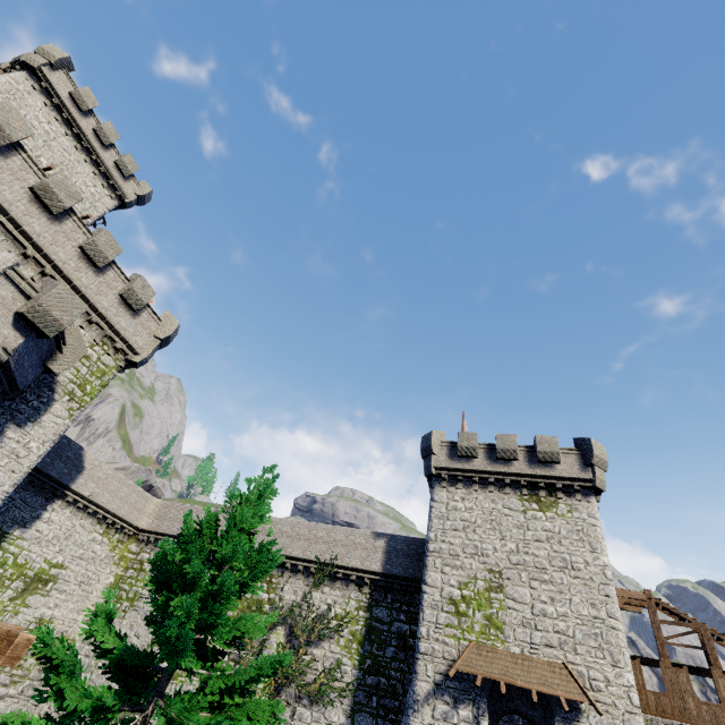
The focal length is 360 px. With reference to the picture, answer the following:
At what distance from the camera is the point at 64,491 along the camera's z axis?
1008 inches

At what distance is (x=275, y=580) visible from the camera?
85.2ft

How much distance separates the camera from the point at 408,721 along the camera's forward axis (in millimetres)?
17250

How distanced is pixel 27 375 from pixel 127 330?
21.7 ft

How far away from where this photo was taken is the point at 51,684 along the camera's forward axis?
5.53 meters

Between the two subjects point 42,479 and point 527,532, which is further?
point 42,479

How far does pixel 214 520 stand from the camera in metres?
8.36

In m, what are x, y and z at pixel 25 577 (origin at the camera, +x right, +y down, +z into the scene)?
(-22.12, 14.09, 23.80)

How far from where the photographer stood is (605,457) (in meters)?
23.2

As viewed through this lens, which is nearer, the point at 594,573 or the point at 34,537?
the point at 594,573

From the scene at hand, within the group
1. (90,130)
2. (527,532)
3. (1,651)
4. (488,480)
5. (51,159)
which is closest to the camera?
(1,651)

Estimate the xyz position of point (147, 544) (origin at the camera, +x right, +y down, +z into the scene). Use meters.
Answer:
(-18.07, 15.31, 30.52)

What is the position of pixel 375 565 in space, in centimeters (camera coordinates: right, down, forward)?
(88, 1379, 2458)

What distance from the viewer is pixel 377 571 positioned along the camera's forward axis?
79.5ft

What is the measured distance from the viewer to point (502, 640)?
18359mm

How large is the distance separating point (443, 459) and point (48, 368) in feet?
74.9

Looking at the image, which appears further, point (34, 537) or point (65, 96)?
point (65, 96)

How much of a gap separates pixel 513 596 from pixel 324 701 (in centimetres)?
1222

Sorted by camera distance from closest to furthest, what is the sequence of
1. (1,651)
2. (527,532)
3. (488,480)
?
(1,651)
(527,532)
(488,480)

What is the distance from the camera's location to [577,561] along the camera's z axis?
1992 cm

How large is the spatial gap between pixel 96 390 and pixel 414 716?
23.2 meters

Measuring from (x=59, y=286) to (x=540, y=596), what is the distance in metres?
26.9

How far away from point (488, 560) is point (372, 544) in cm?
820
